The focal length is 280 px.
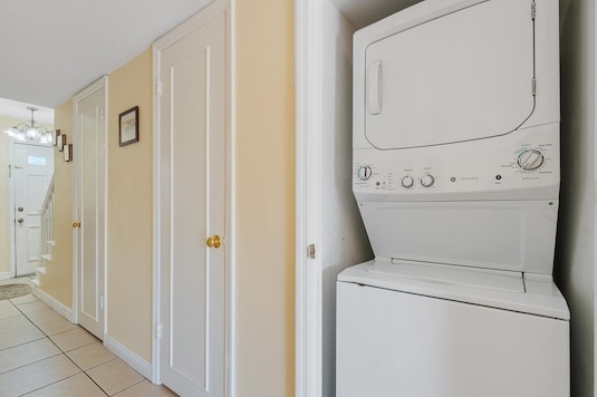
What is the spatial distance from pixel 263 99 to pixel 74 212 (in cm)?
256

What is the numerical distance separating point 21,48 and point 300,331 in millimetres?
2582

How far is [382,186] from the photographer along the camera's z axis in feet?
3.77

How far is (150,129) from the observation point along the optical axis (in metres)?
1.87

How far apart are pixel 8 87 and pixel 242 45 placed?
268 cm

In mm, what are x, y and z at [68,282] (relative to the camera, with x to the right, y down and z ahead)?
(-2373, 868, 2772)

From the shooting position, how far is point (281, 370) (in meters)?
1.19

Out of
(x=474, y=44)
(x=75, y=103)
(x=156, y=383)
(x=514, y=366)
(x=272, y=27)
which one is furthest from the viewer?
(x=75, y=103)

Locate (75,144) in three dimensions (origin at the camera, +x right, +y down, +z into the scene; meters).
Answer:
(-2.19, -0.53, 2.65)

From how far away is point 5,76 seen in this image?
226 centimetres

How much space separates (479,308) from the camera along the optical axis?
829 millimetres

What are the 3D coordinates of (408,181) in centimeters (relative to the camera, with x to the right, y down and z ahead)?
(42, -7, 109)

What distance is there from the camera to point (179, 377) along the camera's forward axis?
163 cm

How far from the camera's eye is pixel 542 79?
2.90 ft

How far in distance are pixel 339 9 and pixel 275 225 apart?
1.11m

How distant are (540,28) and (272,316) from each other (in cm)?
139

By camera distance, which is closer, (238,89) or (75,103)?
(238,89)

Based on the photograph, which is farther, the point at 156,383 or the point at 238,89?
the point at 156,383

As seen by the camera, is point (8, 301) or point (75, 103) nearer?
point (75, 103)

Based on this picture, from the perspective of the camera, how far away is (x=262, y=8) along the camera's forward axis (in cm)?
128

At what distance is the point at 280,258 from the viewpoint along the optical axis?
1.21 metres

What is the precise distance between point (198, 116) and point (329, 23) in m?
0.83

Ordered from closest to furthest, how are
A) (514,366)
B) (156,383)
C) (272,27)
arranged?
1. (514,366)
2. (272,27)
3. (156,383)
